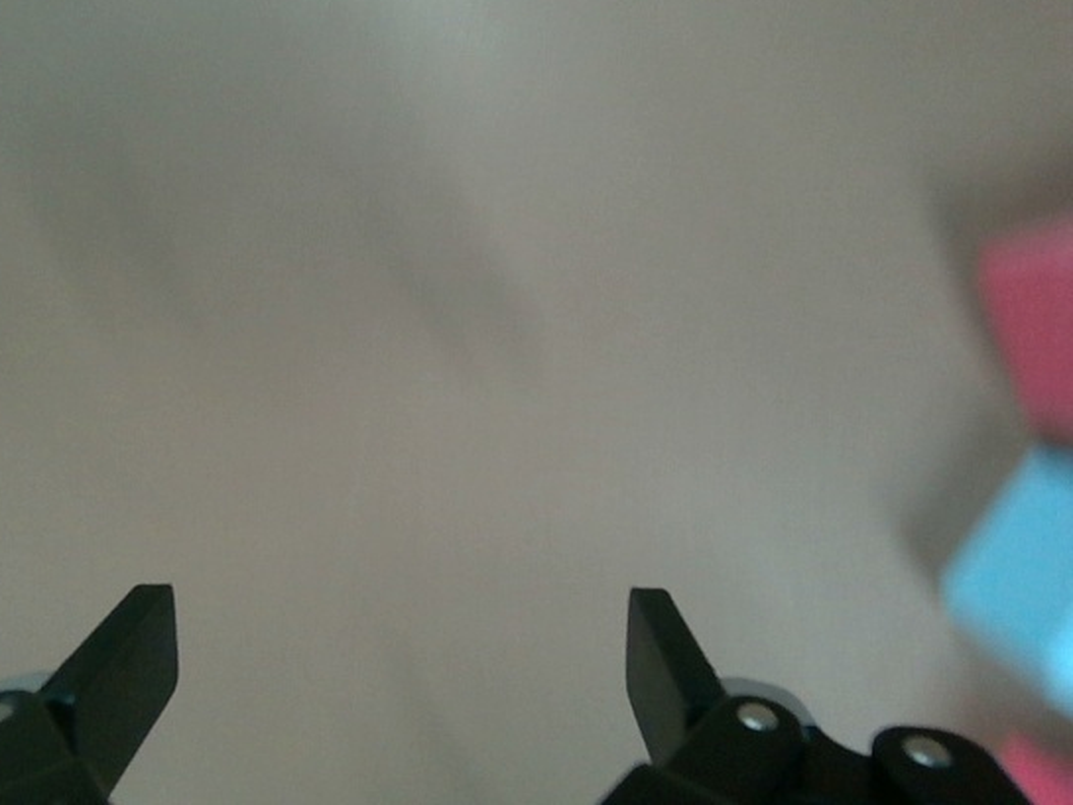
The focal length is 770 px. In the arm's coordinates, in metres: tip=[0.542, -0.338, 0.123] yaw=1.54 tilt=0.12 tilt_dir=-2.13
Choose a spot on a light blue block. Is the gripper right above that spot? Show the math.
Light blue block: pixel (1009, 579)
Spot straight below the gripper: (459, 493)
Gap right in the picture ≈ 0.182 m
Gap up in the picture ≈ -0.020 m
Picture right, in the arm's axes = (cos(yaw), sin(yaw)) = (cos(1.54), sin(1.54)) = (0.031, 1.000)
Picture up, in the arm's axes = (-sin(yaw), cos(yaw)) = (-1.000, 0.031)
Move = gap right × picture right + gap up × picture up = 0.182 × (0.031, 1.000) + (-0.020) × (-1.000, 0.031) = (0.026, 0.181) m
New position = tip + move = (0.542, -0.338) + (0.026, 0.181) = (0.568, -0.157) m
Distance to move = √(0.026² + 0.181²) = 0.183 m
Lined up (within 0.02 m)? 0.183 ≥ 0.02, so no
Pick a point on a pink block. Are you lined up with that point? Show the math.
Pink block: pixel (1026, 264)
Spot straight below the gripper: (459, 493)
Gap right in the picture ≈ 0.189 m
Gap up in the picture ≈ 0.082 m
Picture right, in the arm's axes = (cos(yaw), sin(yaw)) = (cos(1.54), sin(1.54)) = (0.031, 1.000)
Picture up, in the arm's axes = (-sin(yaw), cos(yaw)) = (-1.000, 0.031)
Move = gap right × picture right + gap up × picture up = 0.189 × (0.031, 1.000) + 0.082 × (-1.000, 0.031) = (-0.076, 0.192) m
New position = tip + move = (0.542, -0.338) + (-0.076, 0.192) = (0.466, -0.146) m
Distance to move = √((-0.076)² + 0.192²) = 0.206 m
Lined up (within 0.02 m)? 0.206 ≥ 0.02, so no
